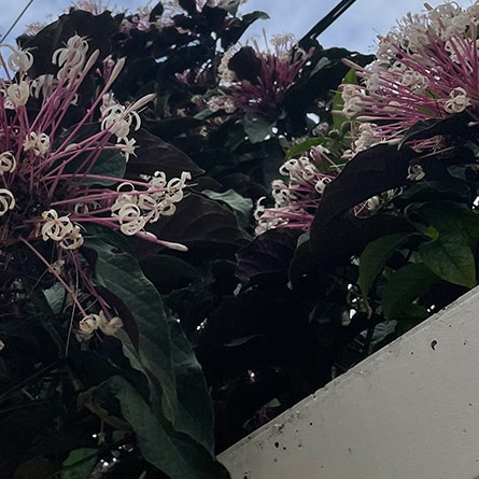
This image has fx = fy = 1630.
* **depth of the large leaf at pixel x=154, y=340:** 0.77 metres
